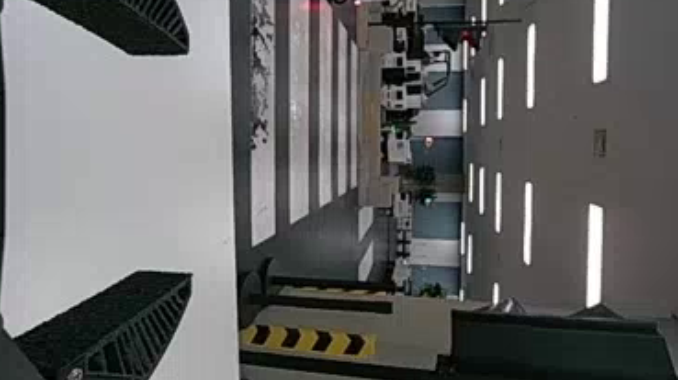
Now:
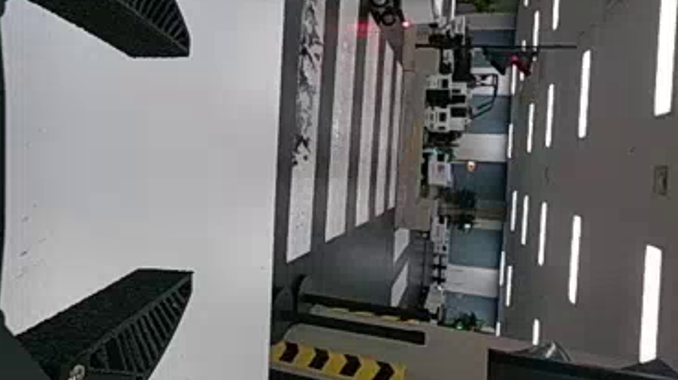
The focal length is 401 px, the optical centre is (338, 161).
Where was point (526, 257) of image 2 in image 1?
[484, 226]
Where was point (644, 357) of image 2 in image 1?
[590, 303]
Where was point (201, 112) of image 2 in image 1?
[147, 86]
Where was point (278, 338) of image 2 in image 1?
[248, 322]
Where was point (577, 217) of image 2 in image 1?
[529, 184]
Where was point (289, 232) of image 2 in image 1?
[252, 217]
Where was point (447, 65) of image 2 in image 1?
[400, 43]
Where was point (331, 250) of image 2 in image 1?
[296, 232]
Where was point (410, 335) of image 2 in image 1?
[378, 306]
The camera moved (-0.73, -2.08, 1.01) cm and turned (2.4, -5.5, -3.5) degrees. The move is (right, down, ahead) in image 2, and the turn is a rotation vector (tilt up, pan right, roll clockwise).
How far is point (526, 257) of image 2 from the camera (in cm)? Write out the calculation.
Same point in image 1: (484, 226)
Lens distortion: small
With the camera's turn undone = (484, 226) rotated by (-2.4, 5.5, 3.5) degrees = (526, 257)
Parallax in x = 526 - 526 = 0 px, too small to triangulate
Depth by eye ≈ 915.7 cm
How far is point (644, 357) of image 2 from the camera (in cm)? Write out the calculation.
Same point in image 1: (590, 303)
Lens distortion: small
With the camera's turn undone = (590, 303) rotated by (-2.4, 5.5, 3.5) degrees = (642, 351)
Parallax in y = 351 - 357 = -6 px, too small to triangulate
Depth by eye ≈ 347.7 cm
